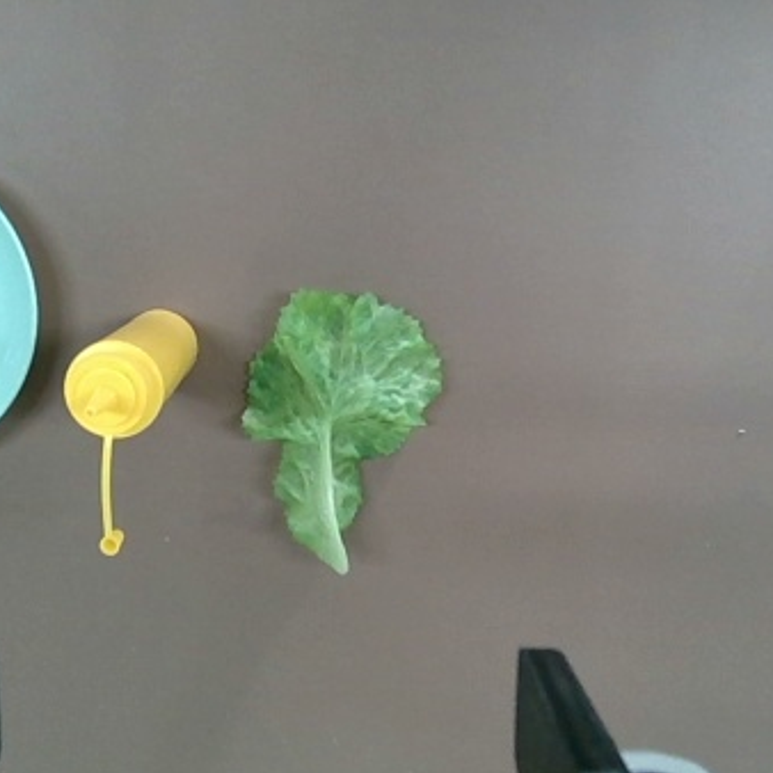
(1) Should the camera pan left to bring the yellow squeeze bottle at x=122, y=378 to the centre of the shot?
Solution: Yes
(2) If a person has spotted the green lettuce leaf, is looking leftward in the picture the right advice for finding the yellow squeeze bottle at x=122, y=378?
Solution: Yes
